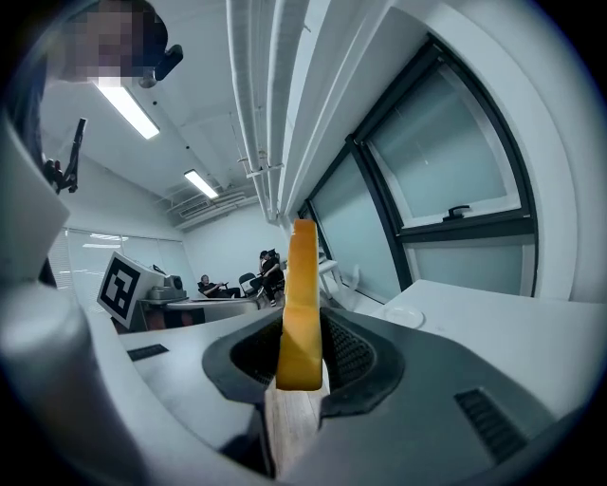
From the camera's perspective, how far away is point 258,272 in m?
4.024

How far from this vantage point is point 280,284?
3.456 meters

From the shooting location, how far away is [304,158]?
1.323 meters

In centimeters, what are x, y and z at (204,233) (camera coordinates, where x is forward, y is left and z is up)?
(383.4, 302.6, 21.5)

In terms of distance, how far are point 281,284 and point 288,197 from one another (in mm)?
2092

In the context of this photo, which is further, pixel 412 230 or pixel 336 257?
pixel 336 257

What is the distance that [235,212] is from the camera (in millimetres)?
4070

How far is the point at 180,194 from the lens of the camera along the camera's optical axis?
2.878 meters

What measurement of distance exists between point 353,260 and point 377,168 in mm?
1285

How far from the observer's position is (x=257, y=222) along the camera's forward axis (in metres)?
4.159

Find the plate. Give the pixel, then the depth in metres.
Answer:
(403, 311), 0.434 metres

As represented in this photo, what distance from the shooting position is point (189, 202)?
3140 mm

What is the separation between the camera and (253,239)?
4.094m

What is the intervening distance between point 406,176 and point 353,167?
55.7 cm

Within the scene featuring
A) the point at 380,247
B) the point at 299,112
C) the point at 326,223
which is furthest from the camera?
the point at 326,223

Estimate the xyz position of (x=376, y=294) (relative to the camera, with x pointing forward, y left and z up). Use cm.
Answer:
(164.4, -90.9, -68.0)

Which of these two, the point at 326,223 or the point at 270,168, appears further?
the point at 326,223

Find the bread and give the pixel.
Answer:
[302, 304]

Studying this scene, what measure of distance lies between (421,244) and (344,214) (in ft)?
3.183
